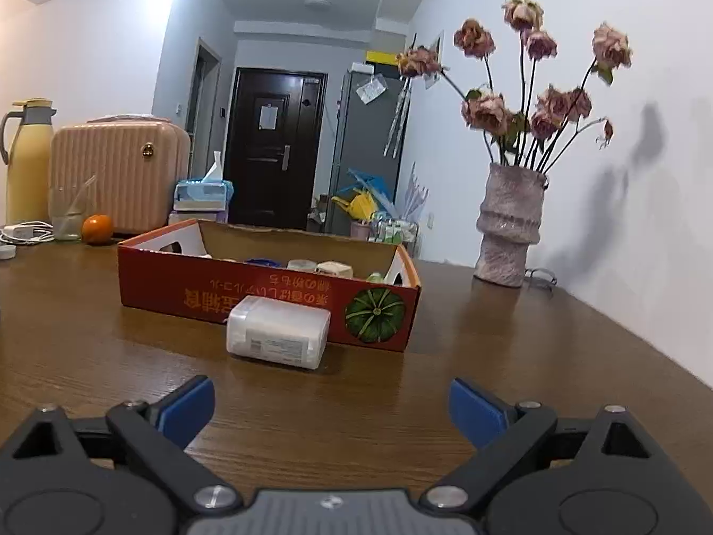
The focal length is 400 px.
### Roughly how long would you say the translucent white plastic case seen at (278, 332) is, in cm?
close to 8.5 cm

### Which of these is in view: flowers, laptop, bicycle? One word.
Flowers

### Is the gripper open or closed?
It is open

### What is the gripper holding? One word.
Nothing

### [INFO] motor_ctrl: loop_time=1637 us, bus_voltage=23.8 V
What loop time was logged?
1637 us

